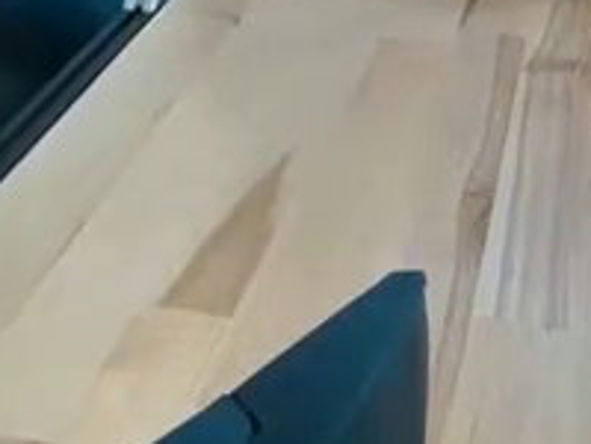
farther from camera: the spot at column 169, row 131 or the spot at column 140, row 10?
A: the spot at column 169, row 131
B: the spot at column 140, row 10
B

The spot at column 559, row 264: less than 25cm from camera?
A: No
B: Yes
A

the spot at column 87, row 111 further than 100cm from cam
A: No
B: Yes
A

What's the distance to the spot at column 226, row 324 from the camera position?
A: 20.2cm
B: 39.7cm
C: 28.3cm
D: 55.8cm
B

Let me know the depth of the spot at column 551, row 261.
A: 3.9cm
B: 18.8cm
C: 41.3cm
D: 8.5cm
C

What is the distance between the spot at column 559, row 264 and the spot at column 226, row 324, measured point to point?
A: 6.5cm
B: 14.3cm
C: 3.0cm
B

the depth at the spot at column 341, row 288?
A: 40.8cm
B: 17.0cm
C: 26.4cm
A

Tell me how far it is between the spot at column 169, row 131 and the spot at column 551, row 261.
A: 20.6cm
B: 4.9cm
C: 2.4cm
D: 10.0cm
A

